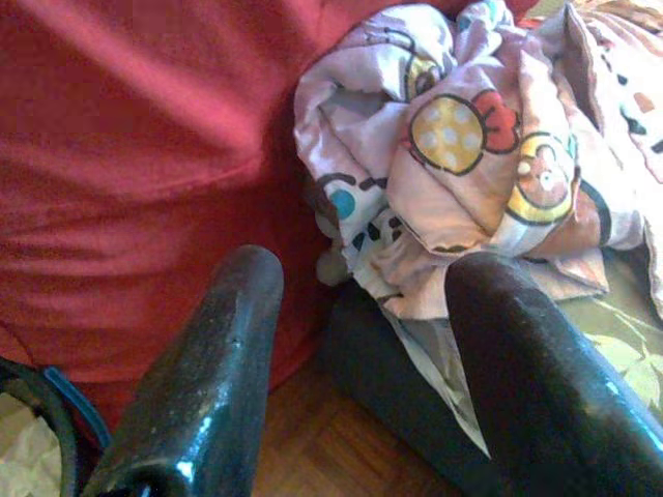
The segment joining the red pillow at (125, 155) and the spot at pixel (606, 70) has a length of 15 inches.
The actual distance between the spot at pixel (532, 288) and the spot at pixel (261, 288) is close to 2 inches.
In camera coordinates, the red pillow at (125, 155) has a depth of 10 inches.
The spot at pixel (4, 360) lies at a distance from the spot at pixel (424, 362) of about 16 inches.
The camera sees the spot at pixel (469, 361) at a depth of 4 inches.
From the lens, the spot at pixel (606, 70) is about 14 inches away.
